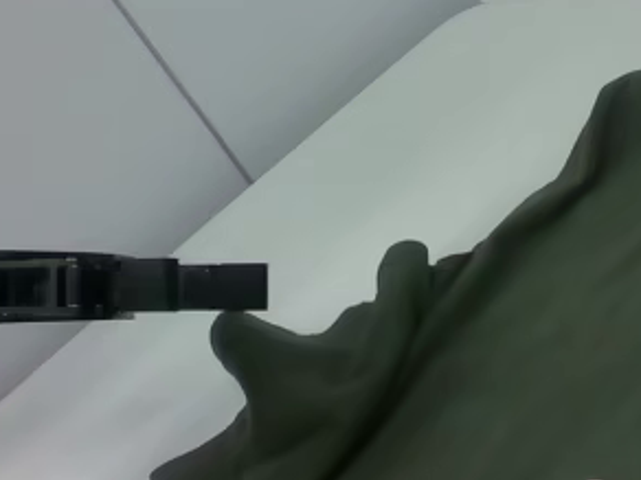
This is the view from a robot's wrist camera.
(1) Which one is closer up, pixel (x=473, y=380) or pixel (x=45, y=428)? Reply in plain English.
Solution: Closer: pixel (x=473, y=380)
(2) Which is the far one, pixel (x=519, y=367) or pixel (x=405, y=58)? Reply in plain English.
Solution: Pixel (x=405, y=58) is the farther one.
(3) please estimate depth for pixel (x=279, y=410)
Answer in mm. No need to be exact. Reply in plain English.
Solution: 507 millimetres.
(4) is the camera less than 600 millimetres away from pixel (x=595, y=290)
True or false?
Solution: True
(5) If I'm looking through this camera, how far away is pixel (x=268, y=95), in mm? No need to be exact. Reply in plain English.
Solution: Estimated at 947 millimetres.
